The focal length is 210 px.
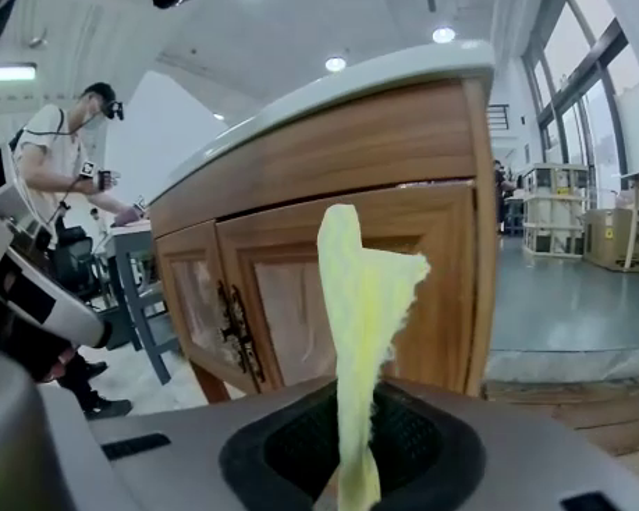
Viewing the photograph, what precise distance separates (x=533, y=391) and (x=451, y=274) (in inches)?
22.95

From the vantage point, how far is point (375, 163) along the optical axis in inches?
5.53

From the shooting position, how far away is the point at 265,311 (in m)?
0.248

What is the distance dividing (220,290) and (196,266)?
0.292 ft

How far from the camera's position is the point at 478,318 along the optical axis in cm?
11.5

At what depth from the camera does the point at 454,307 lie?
0.407ft

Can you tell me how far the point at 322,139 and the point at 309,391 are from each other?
6.73 inches

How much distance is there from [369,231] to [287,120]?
0.123 metres

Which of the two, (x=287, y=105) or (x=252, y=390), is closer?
(x=287, y=105)

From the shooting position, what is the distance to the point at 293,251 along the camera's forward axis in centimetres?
20.0

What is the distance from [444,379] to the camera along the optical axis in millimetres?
134

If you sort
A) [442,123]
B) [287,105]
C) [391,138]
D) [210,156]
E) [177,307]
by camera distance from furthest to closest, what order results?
[177,307] > [210,156] > [287,105] > [391,138] > [442,123]

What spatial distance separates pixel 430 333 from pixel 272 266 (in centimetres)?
16.6

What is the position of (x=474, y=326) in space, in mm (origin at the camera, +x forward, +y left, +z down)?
(117, -107, 50)

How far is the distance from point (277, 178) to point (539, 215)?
2369 mm

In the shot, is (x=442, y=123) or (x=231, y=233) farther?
(x=231, y=233)

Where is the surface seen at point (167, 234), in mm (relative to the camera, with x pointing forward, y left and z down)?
(368, 287, -42)

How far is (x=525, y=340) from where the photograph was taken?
1.267 feet

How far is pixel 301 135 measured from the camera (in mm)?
170

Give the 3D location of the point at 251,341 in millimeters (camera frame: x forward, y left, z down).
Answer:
(262, 92, 110)

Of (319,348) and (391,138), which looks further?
(319,348)

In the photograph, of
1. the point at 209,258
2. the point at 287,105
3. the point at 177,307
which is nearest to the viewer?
the point at 287,105

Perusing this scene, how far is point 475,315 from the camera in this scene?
0.116 m
